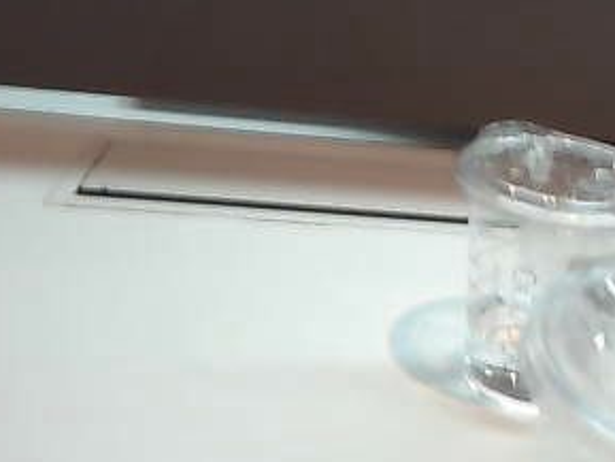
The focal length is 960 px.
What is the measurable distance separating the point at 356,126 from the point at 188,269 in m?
0.247

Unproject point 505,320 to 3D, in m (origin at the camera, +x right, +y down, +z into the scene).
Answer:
(0.085, 0.039, 0.412)

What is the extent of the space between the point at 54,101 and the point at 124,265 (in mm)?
257

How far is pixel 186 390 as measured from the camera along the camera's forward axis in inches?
17.32

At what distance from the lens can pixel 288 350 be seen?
1.550 feet

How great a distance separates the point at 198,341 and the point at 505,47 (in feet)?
1.109

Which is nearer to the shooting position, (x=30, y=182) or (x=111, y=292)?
(x=111, y=292)

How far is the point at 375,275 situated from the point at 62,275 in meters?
0.164

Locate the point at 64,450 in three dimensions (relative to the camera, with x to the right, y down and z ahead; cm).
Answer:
(-9.3, 8.6, 40.1)

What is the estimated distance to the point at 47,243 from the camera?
1.852 ft

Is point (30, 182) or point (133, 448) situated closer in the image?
point (133, 448)

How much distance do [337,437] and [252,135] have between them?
37.1 centimetres

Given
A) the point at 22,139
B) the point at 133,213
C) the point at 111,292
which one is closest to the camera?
the point at 111,292

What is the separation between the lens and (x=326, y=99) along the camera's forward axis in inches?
28.23

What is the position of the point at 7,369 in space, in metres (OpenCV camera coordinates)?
(-0.128, 0.060, 0.450)

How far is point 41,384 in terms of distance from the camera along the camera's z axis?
0.441 m

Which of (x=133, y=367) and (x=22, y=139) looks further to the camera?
(x=22, y=139)

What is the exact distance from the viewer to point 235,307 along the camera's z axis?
0.507 meters

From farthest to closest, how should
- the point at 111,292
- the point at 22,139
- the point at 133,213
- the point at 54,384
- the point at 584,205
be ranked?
the point at 22,139, the point at 133,213, the point at 111,292, the point at 54,384, the point at 584,205

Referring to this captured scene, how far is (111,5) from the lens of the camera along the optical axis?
2.288ft

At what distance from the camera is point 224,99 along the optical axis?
0.724 m

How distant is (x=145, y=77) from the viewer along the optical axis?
0.722 metres

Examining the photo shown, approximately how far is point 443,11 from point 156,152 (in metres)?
0.223
